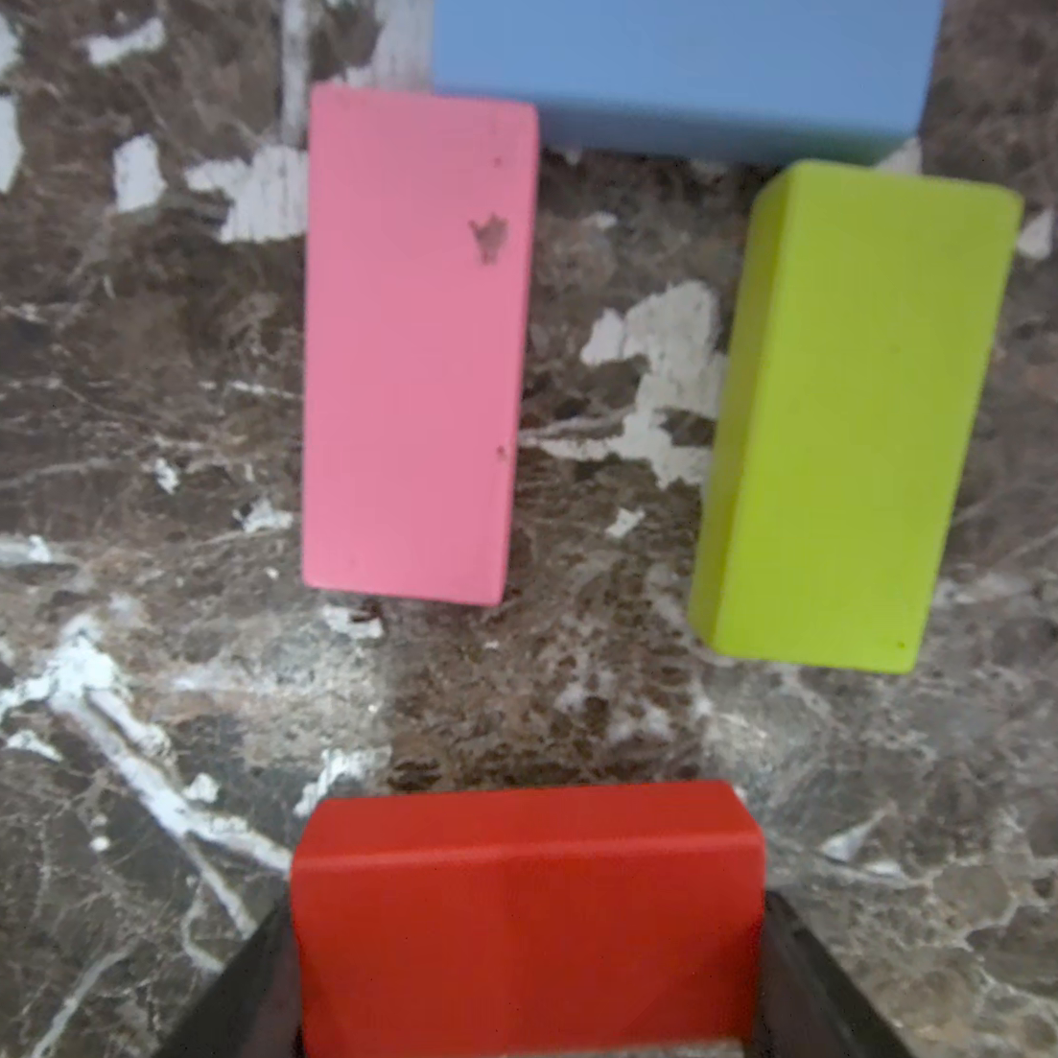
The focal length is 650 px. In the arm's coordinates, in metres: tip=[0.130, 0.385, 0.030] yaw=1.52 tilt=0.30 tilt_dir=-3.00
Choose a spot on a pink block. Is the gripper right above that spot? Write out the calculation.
Pink block: at (422, 166)
Where the gripper would land: (531, 930)
Gap right in the image ~ -0.014 m
Gap up in the image ~ 0.097 m
Image right, in the arm's axes = (cos(yaw), sin(yaw)) = (cos(1.52), sin(1.52)) = (0.051, 0.999)
Image up, in the arm's axes = (-sin(yaw), cos(yaw)) = (-0.999, 0.051)
Move = gap right * image right + gap up * image up = -0.014 * (0.051, 0.999) + 0.097 * (-0.999, 0.051) = (-0.098, -0.009) m
Goal = tip + move = (0.130, 0.385) + (-0.098, -0.009) = (0.032, 0.376) m
Distance to move = sqrt((-0.098)**2 + (-0.009)**2) = 0.098 m
Lined up (within 0.02 m)? 0.098 >= 0.02, so no
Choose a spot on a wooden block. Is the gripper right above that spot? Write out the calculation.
Wooden block: at (767, 74)
Where the gripper would land: (531, 930)
Gap right in the image ~ 0.028 m
Gap up in the image ~ 0.107 m
Image right, in the arm's axes = (cos(yaw), sin(yaw)) = (cos(1.52), sin(1.52)) = (0.051, 0.999)
Image up, in the arm's axes = (-sin(yaw), cos(yaw)) = (-0.999, 0.051)
Move = gap right * image right + gap up * image up = 0.028 * (0.051, 0.999) + 0.107 * (-0.999, 0.051) = (-0.105, 0.033) m
Goal = tip + move = (0.130, 0.385) + (-0.105, 0.033) = (0.025, 0.418) m
Distance to move = sqrt((-0.105)**2 + 0.033**2) = 0.110 m
Lined up (within 0.02 m)? 0.110 >= 0.02, so no
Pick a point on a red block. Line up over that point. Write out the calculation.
Red block: at (530, 922)
Where the gripper would land: (531, 930)
Gap right in the image ~ 0.001 m
Gap up in the image ~ 0.007 m
Image right, in the arm's axes = (cos(yaw), sin(yaw)) = (cos(1.52), sin(1.52)) = (0.051, 0.999)
Image up, in the arm's axes = (-sin(yaw), cos(yaw)) = (-0.999, 0.051)
Move = gap right * image right + gap up * image up = 0.001 * (0.051, 0.999) + 0.007 * (-0.999, 0.051) = (-0.007, 0.001) m
Goal = tip + move = (0.130, 0.385) + (-0.007, 0.001) = (0.123, 0.386) m
Distance to move = sqrt((-0.007)**2 + 0.001**2) = 0.007 m
Lined up before moving (within 0.02 m)? 0.007 < 0.02, so yes
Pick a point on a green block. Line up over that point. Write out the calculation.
Green block: at (876, 254)
Where the gripper would land: (531, 930)
Gap right in the image ~ 0.043 m
Gap up in the image ~ 0.087 m
Image right, in the arm's axes = (cos(yaw), sin(yaw)) = (cos(1.52), sin(1.52)) = (0.051, 0.999)
Image up, in the arm's axes = (-sin(yaw), cos(yaw)) = (-0.999, 0.051)
Move = gap right * image right + gap up * image up = 0.043 * (0.051, 0.999) + 0.087 * (-0.999, 0.051) = (-0.085, 0.047) m
Goal = tip + move = (0.130, 0.385) + (-0.085, 0.047) = (0.045, 0.432) m
Distance to move = sqrt((-0.085)**2 + 0.047**2) = 0.097 m
Lined up before moving (within 0.02 m)? 0.097 >= 0.02, so no
